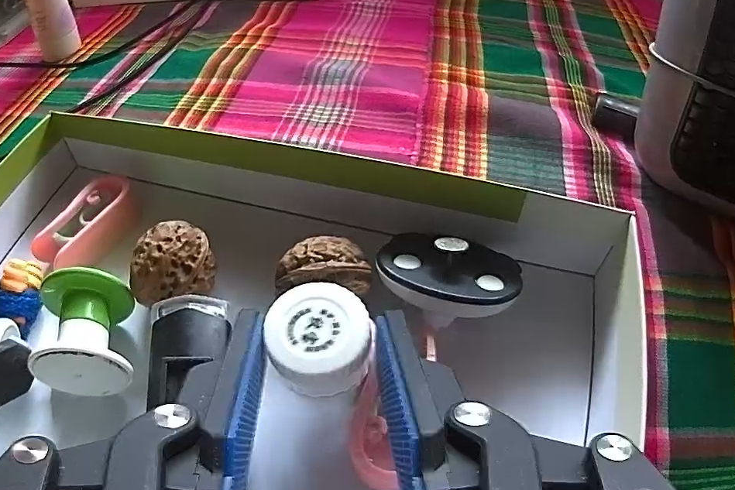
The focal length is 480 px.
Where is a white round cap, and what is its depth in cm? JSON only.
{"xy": [317, 330], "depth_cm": 11.2}
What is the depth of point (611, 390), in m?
0.11
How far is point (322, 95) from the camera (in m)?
0.24
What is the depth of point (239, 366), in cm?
9.5
